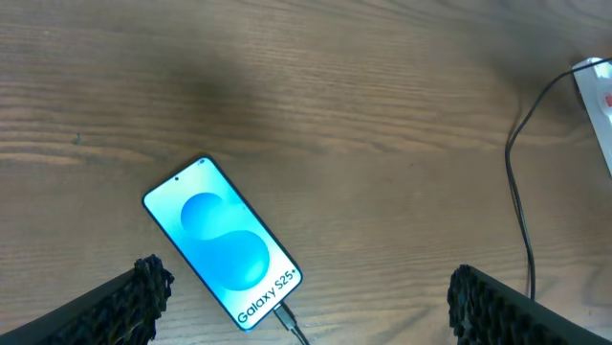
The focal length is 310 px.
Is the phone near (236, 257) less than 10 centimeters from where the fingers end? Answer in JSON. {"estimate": false}
